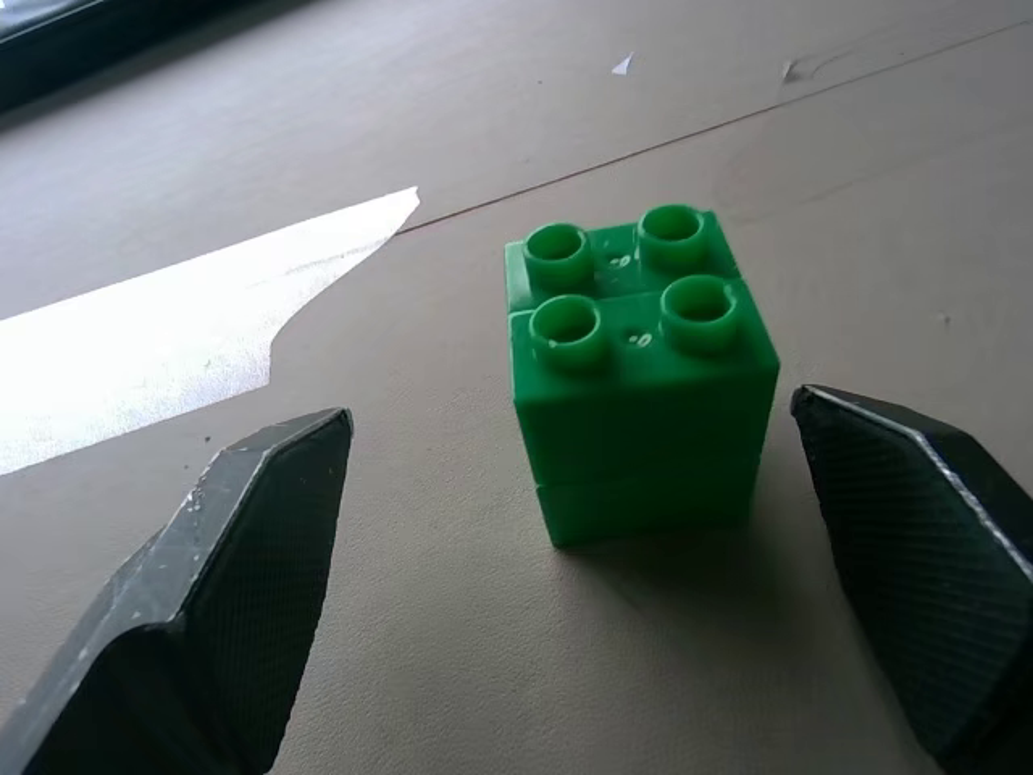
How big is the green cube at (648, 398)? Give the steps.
Real span: about 4.8 cm
Opposite edges: (622, 225), (669, 529)
Apparent span = sqrt((669 - 622)^2 + (529 - 225)^2) = 308 px
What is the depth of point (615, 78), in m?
0.202
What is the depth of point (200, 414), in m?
0.146
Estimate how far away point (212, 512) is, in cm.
6.5
